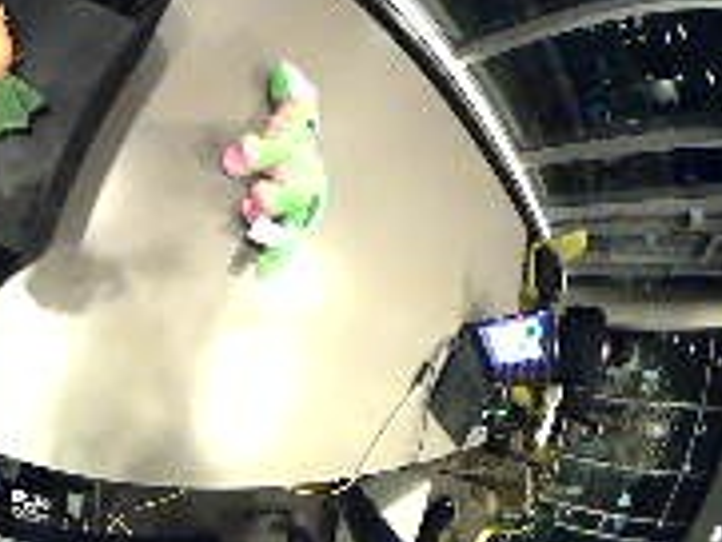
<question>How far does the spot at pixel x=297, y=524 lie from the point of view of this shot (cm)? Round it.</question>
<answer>115</answer>
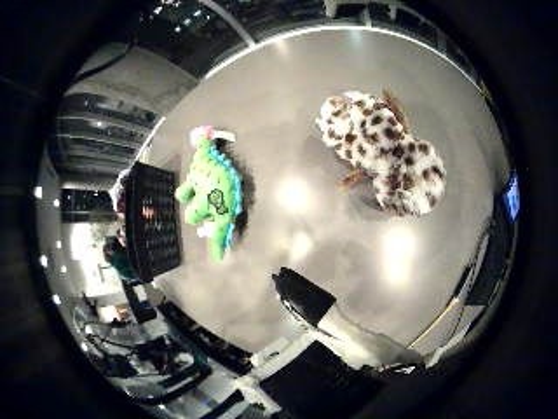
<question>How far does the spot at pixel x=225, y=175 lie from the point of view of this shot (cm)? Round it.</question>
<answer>20</answer>
